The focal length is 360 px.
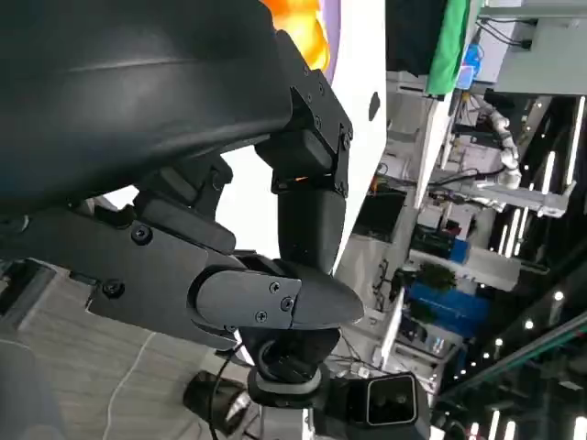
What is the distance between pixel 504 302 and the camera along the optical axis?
4.532 metres

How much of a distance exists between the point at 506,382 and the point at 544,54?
14.275ft

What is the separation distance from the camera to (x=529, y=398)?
3.886 m

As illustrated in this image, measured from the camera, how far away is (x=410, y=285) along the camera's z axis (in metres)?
4.927

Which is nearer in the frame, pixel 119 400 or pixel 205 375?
pixel 119 400

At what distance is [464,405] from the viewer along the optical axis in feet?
15.230

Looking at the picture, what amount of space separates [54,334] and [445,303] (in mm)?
4678

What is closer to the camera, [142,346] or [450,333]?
[142,346]

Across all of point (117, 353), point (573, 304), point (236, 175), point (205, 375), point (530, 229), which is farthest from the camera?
point (530, 229)

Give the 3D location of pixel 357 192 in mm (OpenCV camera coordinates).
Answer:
(125, -61, 768)

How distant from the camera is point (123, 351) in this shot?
1.326 meters

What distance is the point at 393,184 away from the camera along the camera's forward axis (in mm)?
2568

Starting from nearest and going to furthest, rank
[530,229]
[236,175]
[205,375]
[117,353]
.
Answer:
[236,175] → [117,353] → [205,375] → [530,229]

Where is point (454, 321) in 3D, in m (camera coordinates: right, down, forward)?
(2.064, 1.328, 4.756)

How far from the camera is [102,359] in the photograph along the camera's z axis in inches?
48.89

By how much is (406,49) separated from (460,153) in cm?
320.5

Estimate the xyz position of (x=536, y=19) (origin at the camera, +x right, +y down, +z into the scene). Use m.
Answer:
(0.865, -0.739, 1.300)

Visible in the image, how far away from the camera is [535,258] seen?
4.381 metres

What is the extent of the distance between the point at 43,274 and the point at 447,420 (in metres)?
5.101

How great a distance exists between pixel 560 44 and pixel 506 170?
0.955 metres

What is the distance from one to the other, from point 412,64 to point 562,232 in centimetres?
422.8

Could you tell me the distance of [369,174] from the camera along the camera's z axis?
2.691ft
